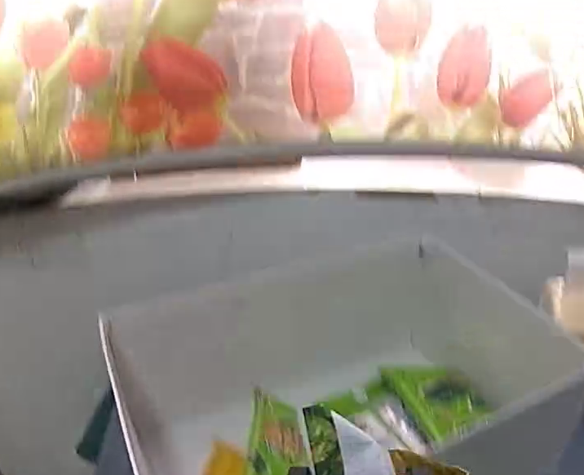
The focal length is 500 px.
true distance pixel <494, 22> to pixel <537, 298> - 13.7 inches
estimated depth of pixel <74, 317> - 23.2 inches
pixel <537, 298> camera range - 23.0 inches
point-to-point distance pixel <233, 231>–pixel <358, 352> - 7.7 inches
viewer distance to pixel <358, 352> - 17.9 inches
